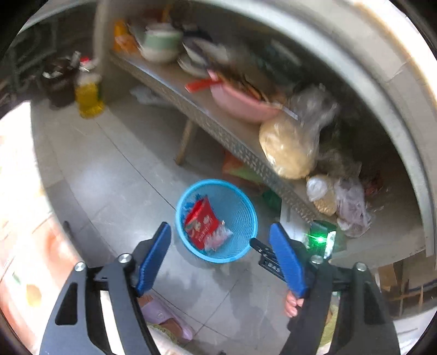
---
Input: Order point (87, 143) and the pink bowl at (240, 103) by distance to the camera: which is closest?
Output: the pink bowl at (240, 103)
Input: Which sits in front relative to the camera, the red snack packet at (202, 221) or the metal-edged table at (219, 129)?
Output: the metal-edged table
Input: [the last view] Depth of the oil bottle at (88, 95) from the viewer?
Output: ~59.6 centimetres
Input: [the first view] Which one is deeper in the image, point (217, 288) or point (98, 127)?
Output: point (98, 127)
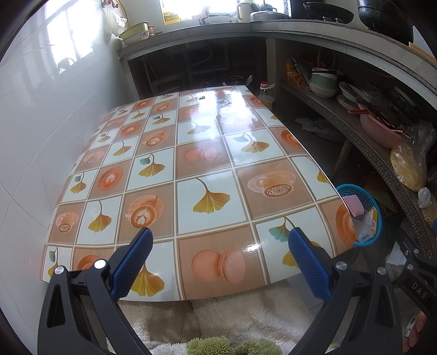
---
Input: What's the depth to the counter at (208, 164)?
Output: ~28.4 centimetres
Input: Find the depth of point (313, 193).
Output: ~21.6 centimetres
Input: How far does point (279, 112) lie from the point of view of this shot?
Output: ~110.9 centimetres
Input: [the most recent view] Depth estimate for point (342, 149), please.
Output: ~62.8 centimetres
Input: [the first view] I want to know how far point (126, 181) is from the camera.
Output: ~63.9 centimetres
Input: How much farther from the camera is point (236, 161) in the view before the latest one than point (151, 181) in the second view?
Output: 43.4 centimetres
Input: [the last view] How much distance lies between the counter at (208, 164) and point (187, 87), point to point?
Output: ~145.7 centimetres
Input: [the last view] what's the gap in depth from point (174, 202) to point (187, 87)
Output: ~116.2 centimetres
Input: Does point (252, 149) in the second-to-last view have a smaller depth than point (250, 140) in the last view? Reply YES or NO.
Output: NO
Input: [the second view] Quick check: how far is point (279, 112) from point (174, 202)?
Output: ~115.3 centimetres
